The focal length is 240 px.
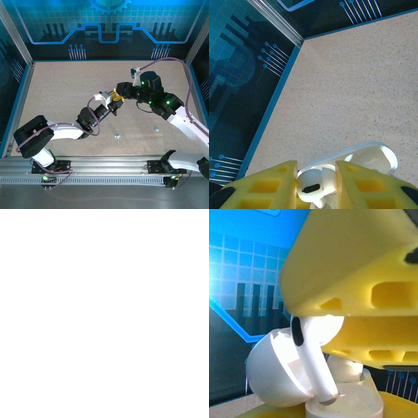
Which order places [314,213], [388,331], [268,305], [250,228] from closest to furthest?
[314,213], [388,331], [250,228], [268,305]

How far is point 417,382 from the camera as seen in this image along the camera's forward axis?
61.5cm

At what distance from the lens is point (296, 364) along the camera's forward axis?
2.57 inches

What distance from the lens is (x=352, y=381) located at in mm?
75

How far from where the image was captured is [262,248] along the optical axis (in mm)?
632

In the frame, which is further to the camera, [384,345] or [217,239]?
[217,239]

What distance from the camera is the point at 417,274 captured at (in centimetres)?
4.2

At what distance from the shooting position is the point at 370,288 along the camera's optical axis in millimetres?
48

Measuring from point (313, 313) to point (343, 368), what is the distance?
0.029m

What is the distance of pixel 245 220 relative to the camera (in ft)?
1.930

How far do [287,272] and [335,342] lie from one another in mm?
29

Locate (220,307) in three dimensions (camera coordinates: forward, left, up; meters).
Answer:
(0.588, 0.218, 0.013)

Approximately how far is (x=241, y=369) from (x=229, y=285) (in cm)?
22.4

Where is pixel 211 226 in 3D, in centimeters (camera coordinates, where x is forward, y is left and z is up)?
(54.1, 21.9, 18.8)

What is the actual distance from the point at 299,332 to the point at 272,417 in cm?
2.7

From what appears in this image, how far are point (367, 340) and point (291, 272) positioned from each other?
3.4cm

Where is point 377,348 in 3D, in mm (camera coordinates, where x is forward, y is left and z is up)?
(78, -22, -12)

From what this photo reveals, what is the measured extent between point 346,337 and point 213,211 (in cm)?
55.8

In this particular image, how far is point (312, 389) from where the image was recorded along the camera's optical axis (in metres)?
0.062

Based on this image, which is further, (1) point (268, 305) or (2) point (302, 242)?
(1) point (268, 305)

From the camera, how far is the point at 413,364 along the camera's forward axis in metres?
0.088

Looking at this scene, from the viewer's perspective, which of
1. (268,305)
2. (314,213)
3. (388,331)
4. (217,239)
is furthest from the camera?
(268,305)

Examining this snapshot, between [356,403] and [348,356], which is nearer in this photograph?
[356,403]
